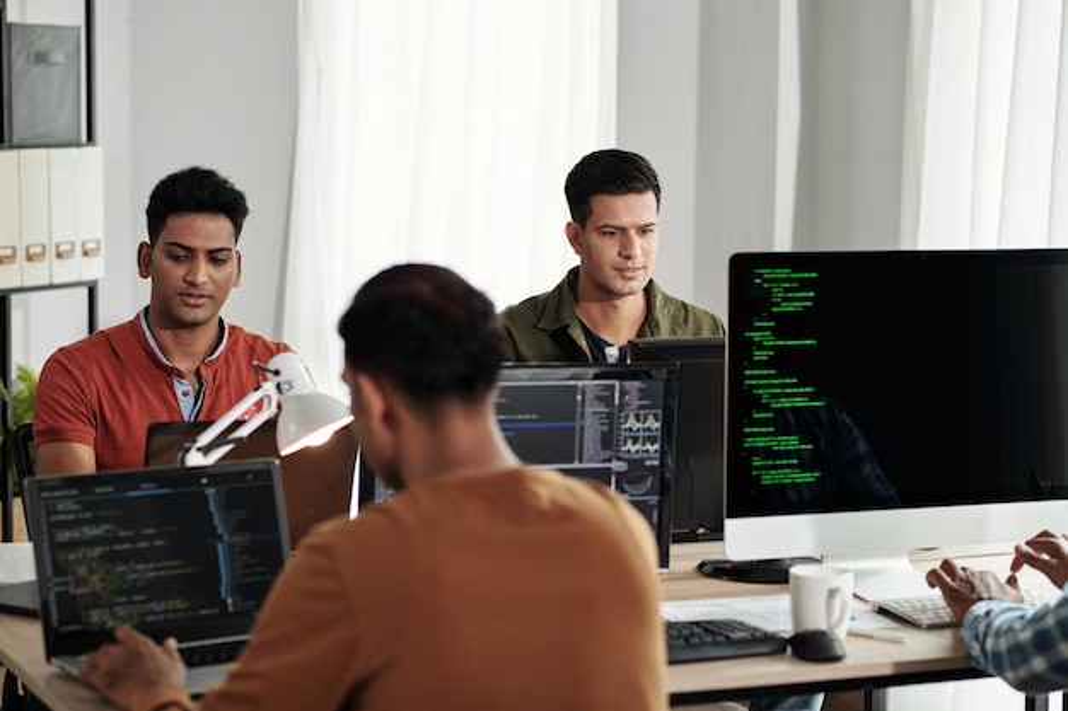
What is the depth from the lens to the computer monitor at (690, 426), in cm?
276.6
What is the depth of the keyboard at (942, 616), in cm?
248.0
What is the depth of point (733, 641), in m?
2.283
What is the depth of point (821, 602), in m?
2.316
